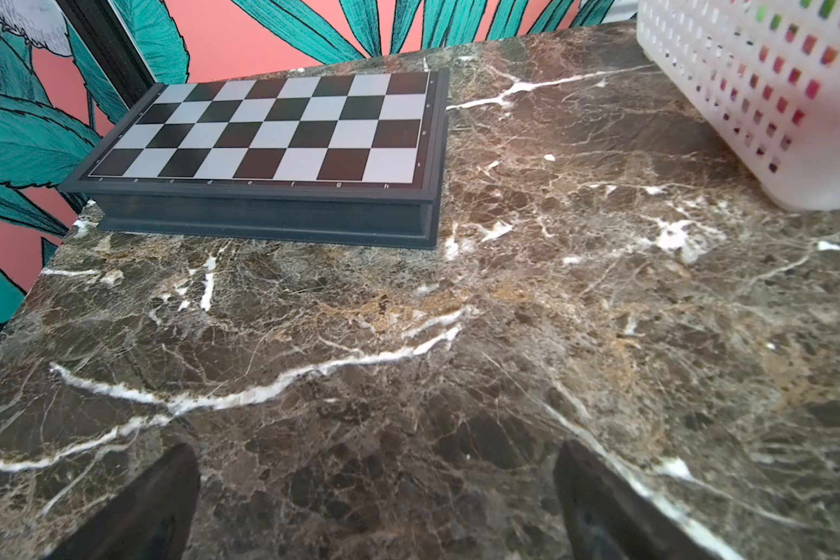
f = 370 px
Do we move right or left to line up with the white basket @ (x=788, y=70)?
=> right
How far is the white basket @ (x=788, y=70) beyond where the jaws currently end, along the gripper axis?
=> 4.9 in
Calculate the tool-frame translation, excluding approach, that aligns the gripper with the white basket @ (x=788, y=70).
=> right by 7.7 in / up by 3.3 in
